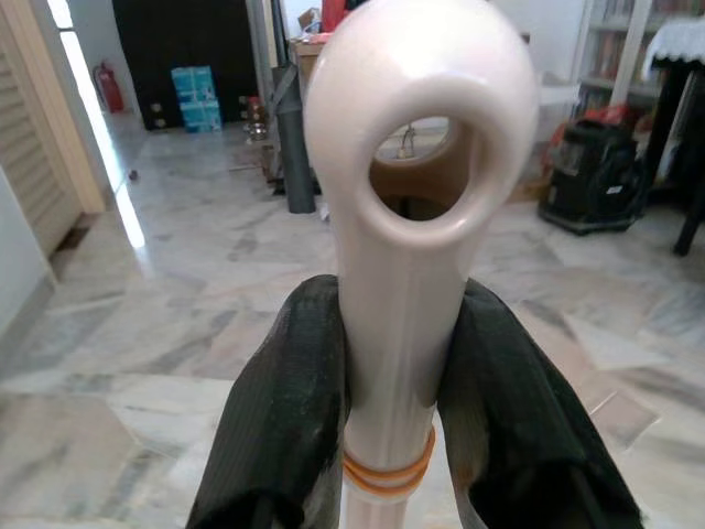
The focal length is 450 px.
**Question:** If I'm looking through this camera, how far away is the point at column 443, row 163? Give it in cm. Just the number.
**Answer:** 6.9

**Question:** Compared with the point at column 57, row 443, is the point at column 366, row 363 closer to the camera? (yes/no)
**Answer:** Yes

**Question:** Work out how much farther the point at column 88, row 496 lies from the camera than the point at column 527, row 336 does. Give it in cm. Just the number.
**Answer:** 84.5

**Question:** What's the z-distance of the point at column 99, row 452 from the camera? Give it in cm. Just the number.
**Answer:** 101.0

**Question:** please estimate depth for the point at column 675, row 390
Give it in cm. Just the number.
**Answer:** 108.9

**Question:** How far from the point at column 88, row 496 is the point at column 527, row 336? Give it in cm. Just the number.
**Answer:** 112.9

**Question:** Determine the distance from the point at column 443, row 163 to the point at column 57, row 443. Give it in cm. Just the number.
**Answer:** 127.3

